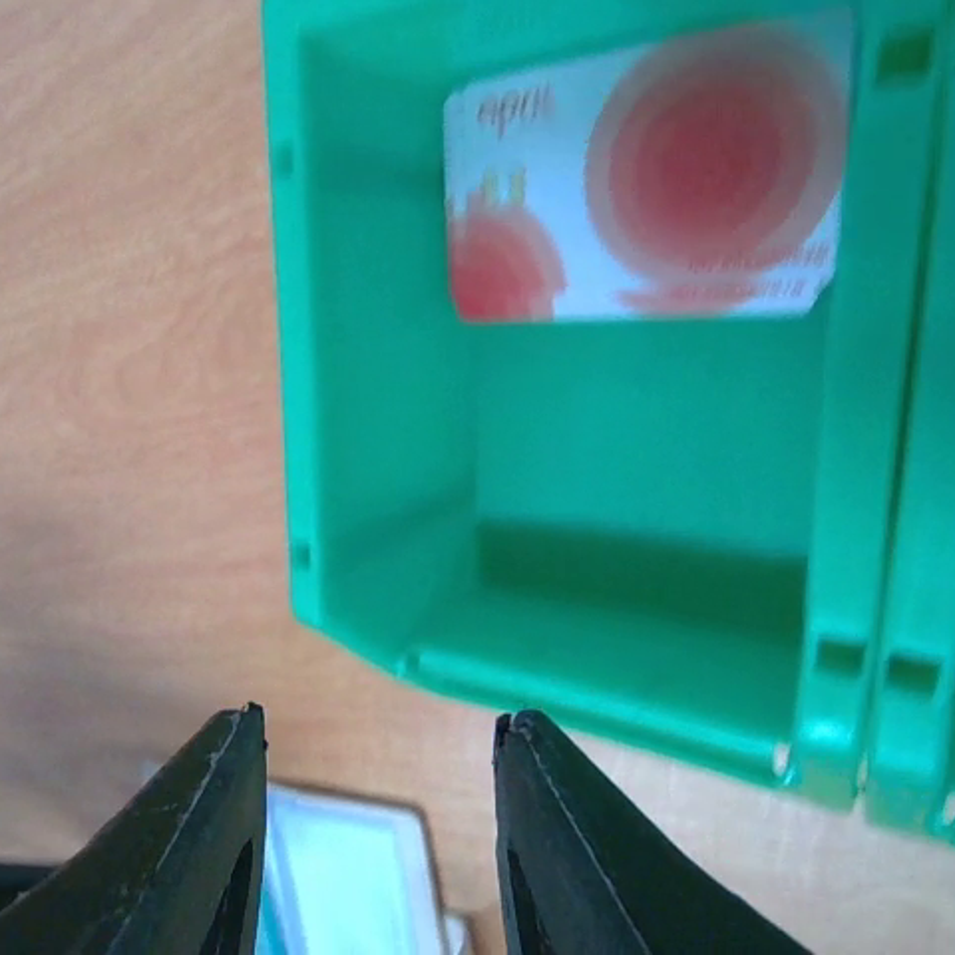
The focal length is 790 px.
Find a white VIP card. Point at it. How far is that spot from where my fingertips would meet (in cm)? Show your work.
Where the fingertips would meet: at (379, 749), depth ≈ 9.5 cm
White VIP card: at (647, 180), depth ≈ 17.5 cm
Ahead = object depth − fingertip depth = 17.5 − 9.5 = 8.0 cm
Right of the fingertips ≈ 6.1 cm
Down from the fingertips ≈ -9.9 cm
Straight-line distance = √(ahead² + right² + down²) = √(8.0² + 6.1² + (-9.9)²) = 14.1 cm
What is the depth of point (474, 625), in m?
0.22
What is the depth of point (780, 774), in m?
0.16
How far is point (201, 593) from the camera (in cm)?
32.9
